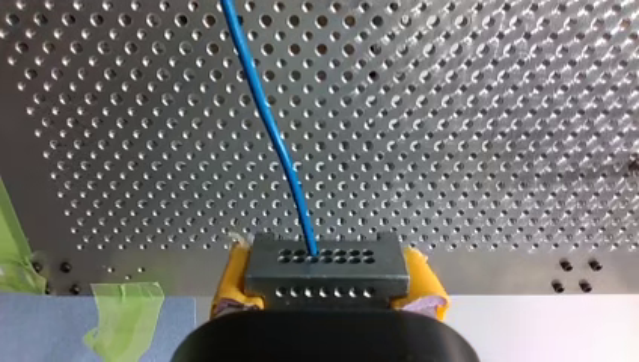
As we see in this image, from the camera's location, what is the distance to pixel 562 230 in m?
0.435

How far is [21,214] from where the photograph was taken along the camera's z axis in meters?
0.418

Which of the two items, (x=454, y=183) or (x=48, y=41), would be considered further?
(x=454, y=183)

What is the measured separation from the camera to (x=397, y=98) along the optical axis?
14.28 inches

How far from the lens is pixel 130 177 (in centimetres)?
39.6

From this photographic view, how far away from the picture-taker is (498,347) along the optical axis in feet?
1.749

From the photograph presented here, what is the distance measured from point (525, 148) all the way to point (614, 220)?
132mm

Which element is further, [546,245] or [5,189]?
[546,245]

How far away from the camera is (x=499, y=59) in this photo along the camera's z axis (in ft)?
1.127

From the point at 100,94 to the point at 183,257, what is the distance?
0.563ft

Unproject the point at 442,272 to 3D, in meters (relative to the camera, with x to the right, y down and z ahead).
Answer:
(0.123, 0.080, 0.463)

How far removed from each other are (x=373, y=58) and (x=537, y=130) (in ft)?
0.498

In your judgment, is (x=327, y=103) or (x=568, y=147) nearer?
(x=327, y=103)

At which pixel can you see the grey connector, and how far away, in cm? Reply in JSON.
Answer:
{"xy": [324, 261], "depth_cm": 11.6}

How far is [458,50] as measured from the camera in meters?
0.341

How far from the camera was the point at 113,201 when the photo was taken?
410mm

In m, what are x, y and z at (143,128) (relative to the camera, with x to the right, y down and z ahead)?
(-0.144, -0.053, 0.371)

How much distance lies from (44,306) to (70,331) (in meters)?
0.045
